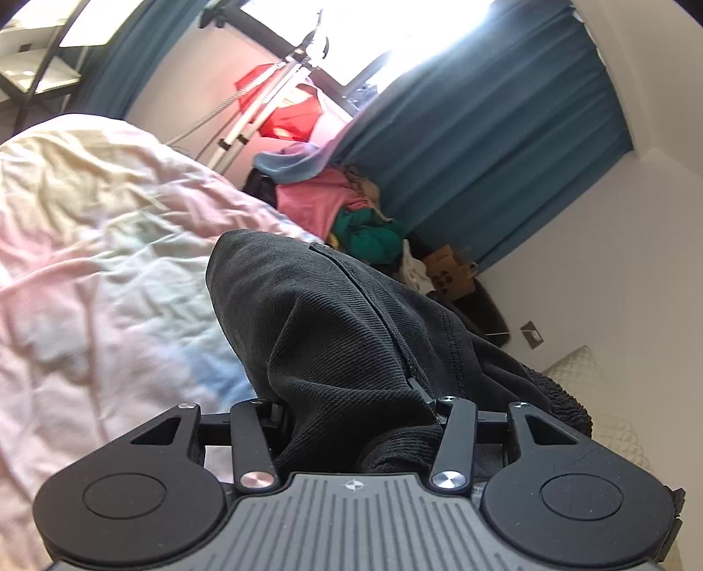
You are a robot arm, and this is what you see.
The curtain at 483,132 to the bed at 110,264, how far in meters? Roughly 1.81m
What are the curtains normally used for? They are used to cover a window to block light and give privacy.
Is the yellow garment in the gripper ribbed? The garment in the gripper is ribbed, but it is black or dark grey, not yellow.
Tell me the distance from the viewpoint to the spot at pixel 493,257. I need it in meters. Roughly 2.12m
how far away is the bed at 110,264 from the camera in this shot
I need it in meters. Roughly 0.33m
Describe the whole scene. A gripper is at the bottom of a tilted view of a bedroom, with a dark piece of clothing between its fingers. Pastel multicoloured bedding spreads across the left side, and a pile of colourful fabric items sits behind it. Bright light comes through a window at the top, beside blue hangings and pale walls.
